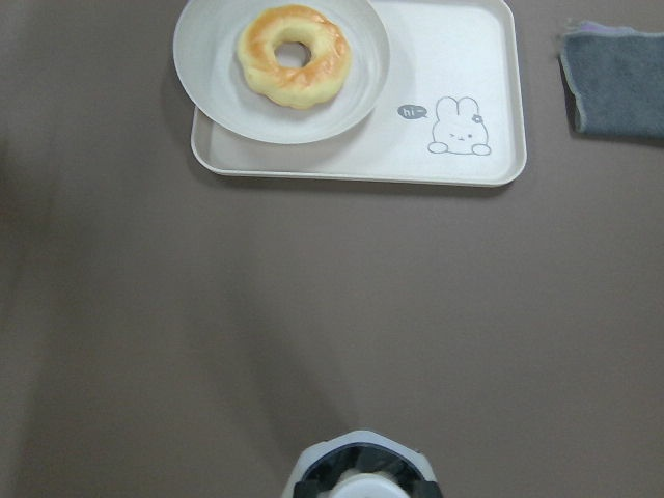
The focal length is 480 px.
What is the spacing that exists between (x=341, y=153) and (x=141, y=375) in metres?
0.267

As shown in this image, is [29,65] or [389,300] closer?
[389,300]

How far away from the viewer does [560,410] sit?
0.413 m

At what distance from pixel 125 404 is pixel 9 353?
109 mm

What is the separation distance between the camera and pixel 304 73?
0.452 metres

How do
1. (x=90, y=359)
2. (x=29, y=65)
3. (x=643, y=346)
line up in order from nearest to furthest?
(x=90, y=359) < (x=643, y=346) < (x=29, y=65)

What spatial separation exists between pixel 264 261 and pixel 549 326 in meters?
0.263

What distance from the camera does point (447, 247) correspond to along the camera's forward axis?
17.70 inches

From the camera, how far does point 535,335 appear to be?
16.96 inches

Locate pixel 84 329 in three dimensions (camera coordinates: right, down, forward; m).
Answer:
(-0.212, 0.066, 0.413)

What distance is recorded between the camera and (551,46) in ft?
1.714

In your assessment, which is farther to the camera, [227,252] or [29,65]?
[29,65]

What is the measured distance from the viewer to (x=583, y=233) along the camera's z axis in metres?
0.461

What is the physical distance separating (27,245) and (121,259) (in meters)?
0.086

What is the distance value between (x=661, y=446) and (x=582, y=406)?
2.89 inches

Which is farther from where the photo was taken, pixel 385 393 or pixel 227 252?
pixel 227 252

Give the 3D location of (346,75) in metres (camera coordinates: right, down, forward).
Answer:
(0.013, -0.171, 0.468)

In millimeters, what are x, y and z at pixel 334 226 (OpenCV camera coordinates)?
(2, -23, 450)

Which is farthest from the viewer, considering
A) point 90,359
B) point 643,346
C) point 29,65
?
point 29,65

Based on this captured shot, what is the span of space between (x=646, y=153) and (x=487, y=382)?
11.50 inches

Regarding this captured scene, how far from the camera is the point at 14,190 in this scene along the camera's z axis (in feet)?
1.461

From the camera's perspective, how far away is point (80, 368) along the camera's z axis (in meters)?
0.403

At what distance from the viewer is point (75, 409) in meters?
0.394
